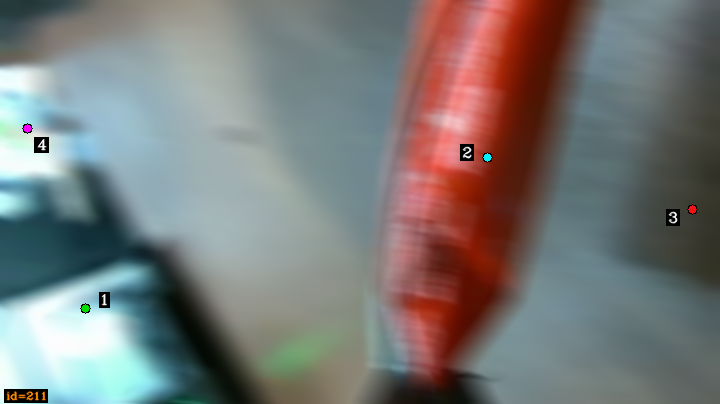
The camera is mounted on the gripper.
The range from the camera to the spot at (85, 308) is 116.3 inches.
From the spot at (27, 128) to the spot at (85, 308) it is 45.0 inches.
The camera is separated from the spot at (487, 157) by 2.8 inches.
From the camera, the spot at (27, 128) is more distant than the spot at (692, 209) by 76.1 inches.
